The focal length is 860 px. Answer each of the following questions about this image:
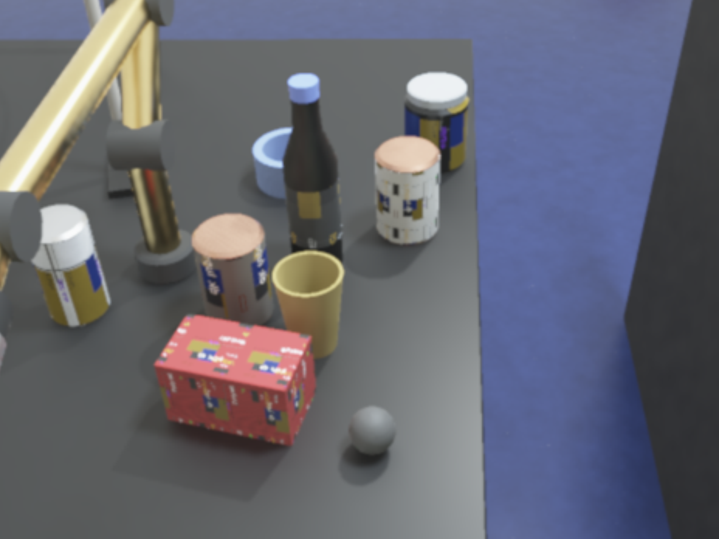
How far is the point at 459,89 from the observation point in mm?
1104

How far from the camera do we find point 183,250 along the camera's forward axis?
985mm

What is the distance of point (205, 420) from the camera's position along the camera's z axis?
81.5 cm

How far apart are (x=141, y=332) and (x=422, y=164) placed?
359 millimetres

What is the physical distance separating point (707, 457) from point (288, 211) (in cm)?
73.7

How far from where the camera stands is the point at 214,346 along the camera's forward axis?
0.801m

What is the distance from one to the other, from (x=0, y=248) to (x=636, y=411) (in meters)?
1.324

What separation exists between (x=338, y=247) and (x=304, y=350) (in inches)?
8.66

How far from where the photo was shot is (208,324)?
32.46 inches

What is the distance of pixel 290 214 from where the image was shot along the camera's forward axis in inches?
37.66

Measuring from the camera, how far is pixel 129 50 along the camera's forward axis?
0.829 meters

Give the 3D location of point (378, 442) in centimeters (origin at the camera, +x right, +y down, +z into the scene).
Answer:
(1.7, 15.3, 76.7)

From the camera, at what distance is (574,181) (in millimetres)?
2258

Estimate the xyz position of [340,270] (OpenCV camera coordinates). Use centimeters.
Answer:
(-1.9, 0.1, 85.2)
